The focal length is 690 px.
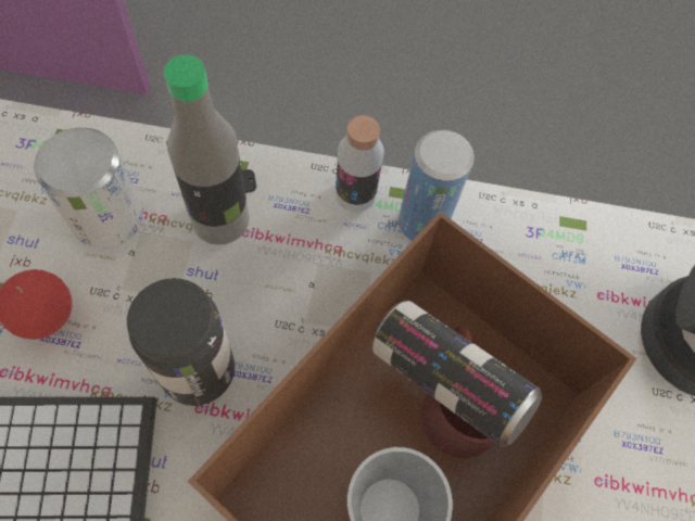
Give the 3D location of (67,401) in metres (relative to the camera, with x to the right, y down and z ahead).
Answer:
(-0.251, 0.126, 0.617)

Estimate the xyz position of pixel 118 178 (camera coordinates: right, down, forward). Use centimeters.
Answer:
(-20.8, -7.5, 62.5)

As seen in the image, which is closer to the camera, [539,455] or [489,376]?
[489,376]

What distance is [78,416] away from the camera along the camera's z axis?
0.61 meters

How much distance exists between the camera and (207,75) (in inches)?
77.47

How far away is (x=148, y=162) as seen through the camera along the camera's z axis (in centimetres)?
74.3

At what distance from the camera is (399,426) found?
2.081 ft

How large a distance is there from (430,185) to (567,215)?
0.688 feet

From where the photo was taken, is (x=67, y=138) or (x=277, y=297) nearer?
(x=67, y=138)

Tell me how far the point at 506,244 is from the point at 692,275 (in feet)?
0.58

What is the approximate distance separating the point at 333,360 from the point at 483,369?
0.16 metres

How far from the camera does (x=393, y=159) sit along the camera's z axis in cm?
188.0

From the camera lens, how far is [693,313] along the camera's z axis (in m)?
0.59

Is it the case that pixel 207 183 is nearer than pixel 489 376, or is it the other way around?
pixel 489 376

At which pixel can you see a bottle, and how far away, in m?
(358, 165), 0.653 m

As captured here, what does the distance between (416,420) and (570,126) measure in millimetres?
1534

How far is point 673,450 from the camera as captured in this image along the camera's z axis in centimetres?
64.1

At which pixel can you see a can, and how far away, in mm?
(434, 179), 603 mm

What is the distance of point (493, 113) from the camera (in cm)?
196.3
